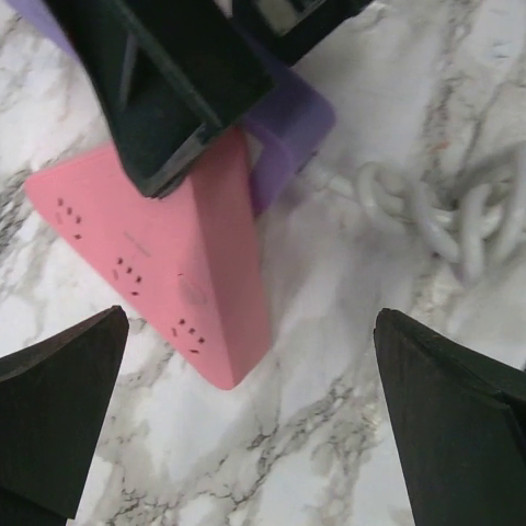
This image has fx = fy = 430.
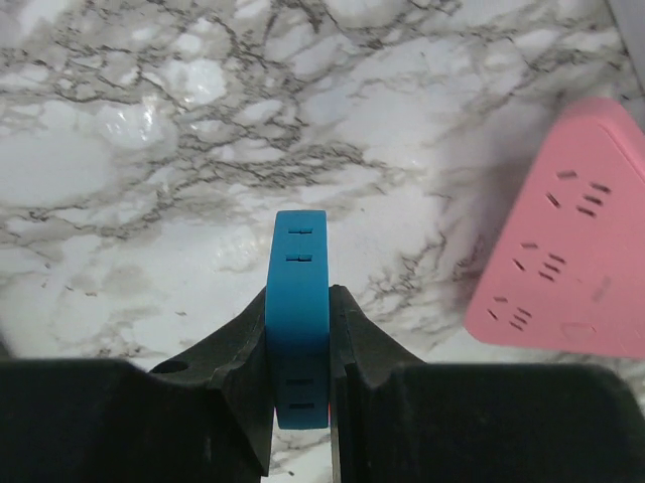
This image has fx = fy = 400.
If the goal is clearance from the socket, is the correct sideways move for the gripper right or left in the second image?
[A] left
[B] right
A
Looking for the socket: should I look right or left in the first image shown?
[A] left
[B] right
A
